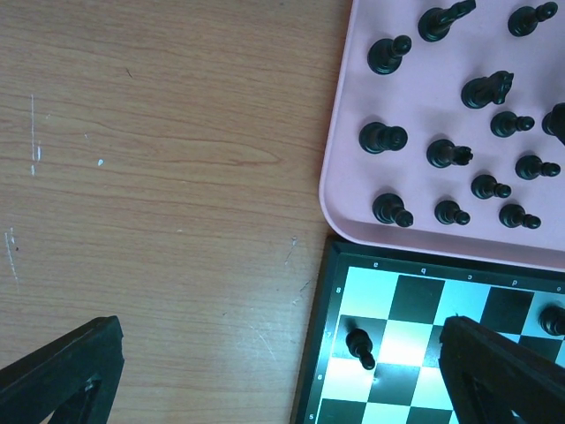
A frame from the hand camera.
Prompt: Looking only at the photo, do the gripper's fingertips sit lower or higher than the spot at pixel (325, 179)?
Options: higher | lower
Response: lower

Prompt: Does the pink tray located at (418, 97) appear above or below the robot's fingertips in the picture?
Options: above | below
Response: above

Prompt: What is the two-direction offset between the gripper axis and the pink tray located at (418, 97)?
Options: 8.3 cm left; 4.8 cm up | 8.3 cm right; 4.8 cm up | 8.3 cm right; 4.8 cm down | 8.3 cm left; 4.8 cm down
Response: 8.3 cm right; 4.8 cm up

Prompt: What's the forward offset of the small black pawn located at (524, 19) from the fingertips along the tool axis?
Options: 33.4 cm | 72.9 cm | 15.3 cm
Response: 15.3 cm

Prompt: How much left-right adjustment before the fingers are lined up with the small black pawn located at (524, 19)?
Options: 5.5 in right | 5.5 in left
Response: 5.5 in right

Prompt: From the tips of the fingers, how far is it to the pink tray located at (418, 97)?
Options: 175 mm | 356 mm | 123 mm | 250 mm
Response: 175 mm

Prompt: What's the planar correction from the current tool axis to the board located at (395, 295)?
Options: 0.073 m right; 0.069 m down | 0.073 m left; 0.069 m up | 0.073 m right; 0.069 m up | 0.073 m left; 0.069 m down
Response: 0.073 m right; 0.069 m down

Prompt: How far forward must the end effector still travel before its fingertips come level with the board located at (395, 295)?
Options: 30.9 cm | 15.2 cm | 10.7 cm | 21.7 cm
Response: 10.7 cm

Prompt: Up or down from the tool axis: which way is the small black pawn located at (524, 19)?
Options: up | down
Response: up

